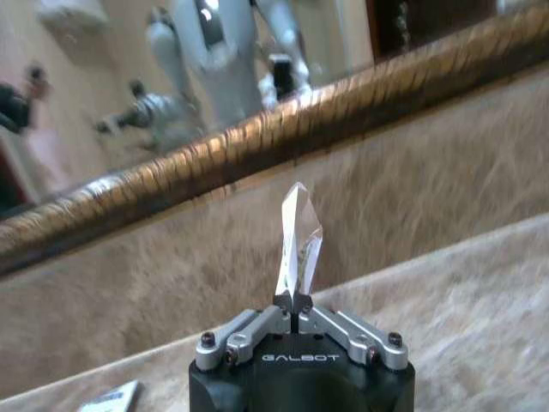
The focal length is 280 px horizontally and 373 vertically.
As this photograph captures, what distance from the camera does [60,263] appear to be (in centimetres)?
33.9

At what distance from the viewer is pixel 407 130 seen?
0.980ft

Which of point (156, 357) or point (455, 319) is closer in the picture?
point (455, 319)

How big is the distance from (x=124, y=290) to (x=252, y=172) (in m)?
0.20

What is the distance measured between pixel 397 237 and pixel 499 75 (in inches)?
6.27

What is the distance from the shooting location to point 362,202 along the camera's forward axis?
318mm

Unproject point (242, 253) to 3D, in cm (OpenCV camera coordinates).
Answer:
(-4.2, 3.7, 33.5)

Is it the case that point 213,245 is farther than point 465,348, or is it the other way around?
point 213,245

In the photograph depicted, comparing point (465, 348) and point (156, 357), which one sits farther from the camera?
point (156, 357)

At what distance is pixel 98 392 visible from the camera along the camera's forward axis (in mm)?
348

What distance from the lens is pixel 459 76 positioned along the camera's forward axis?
0.28 metres

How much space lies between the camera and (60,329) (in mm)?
363

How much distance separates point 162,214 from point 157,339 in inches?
5.27

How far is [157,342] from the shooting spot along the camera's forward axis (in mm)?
369

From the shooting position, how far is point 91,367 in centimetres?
37.9

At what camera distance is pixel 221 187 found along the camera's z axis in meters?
0.32

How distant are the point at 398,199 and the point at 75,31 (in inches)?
105.50

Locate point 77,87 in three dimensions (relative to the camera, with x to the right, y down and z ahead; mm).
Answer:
(-1450, -679, 2010)

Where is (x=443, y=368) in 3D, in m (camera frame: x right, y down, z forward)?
(0.139, 0.098, 0.232)

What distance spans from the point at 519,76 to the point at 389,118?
13.4 cm

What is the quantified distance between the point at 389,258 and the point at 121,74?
2818 millimetres
